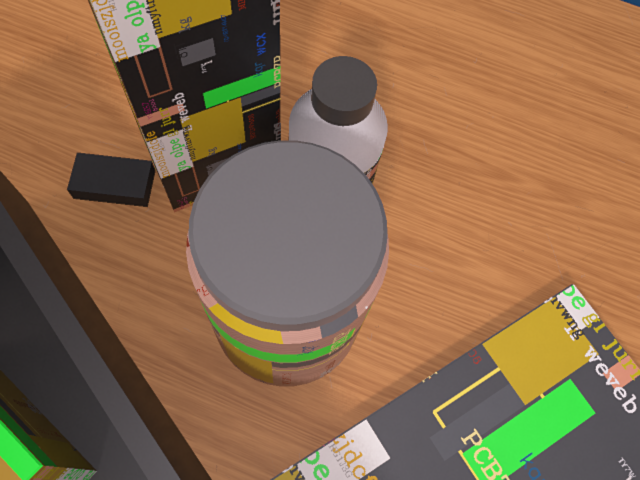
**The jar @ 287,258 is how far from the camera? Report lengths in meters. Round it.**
0.24

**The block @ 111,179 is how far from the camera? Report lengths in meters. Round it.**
0.39

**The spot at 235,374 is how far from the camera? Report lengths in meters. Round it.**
0.36

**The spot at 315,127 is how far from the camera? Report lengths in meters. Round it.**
0.31

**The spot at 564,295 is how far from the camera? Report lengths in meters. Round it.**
0.37

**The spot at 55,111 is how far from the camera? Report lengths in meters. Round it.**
0.41

